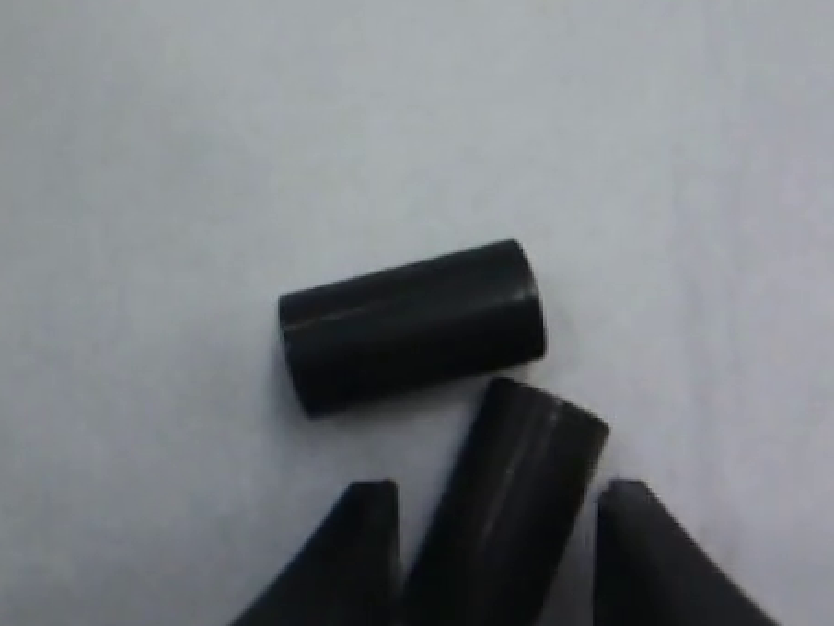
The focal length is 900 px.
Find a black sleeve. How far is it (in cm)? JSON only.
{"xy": [503, 527], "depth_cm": 11.9}
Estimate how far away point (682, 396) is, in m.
0.14
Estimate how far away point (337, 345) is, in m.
0.12
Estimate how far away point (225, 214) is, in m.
0.14
